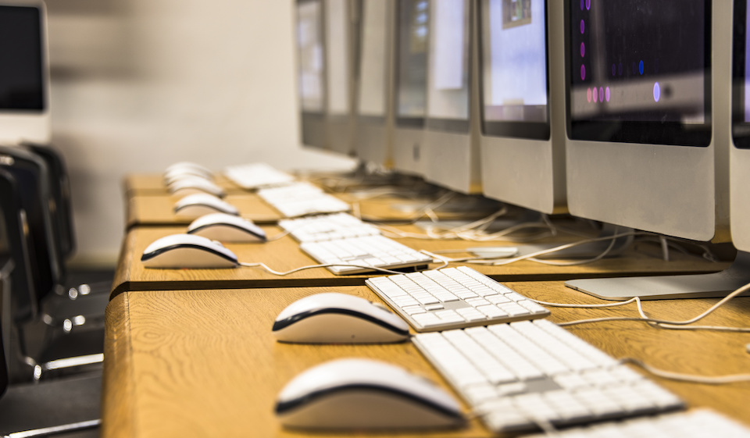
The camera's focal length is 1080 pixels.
The distance between the camera and the wooden desk at x=323, y=277 comes out to 98.5 centimetres.
Judging from the image, the white computer mouse at x=365, y=399 is about 10.8 centimetres long.
The white computer mouse at x=365, y=399 sits 65.7 centimetres from the camera.
